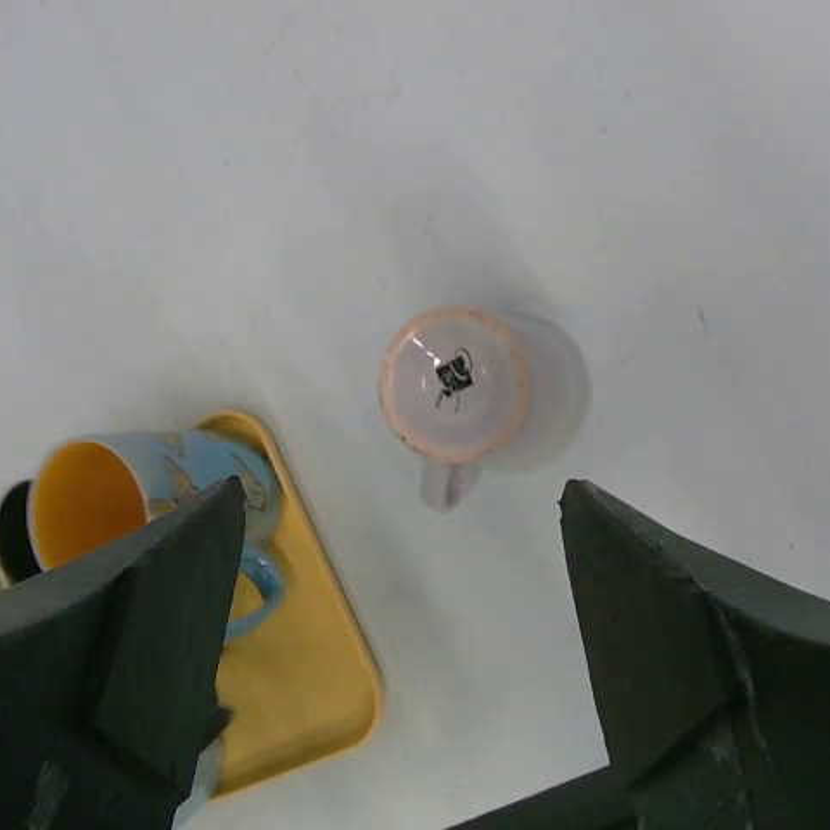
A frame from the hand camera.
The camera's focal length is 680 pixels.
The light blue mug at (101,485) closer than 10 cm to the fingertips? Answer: no
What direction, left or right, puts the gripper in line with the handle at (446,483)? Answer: right
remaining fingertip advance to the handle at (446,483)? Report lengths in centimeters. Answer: around 13.1 cm
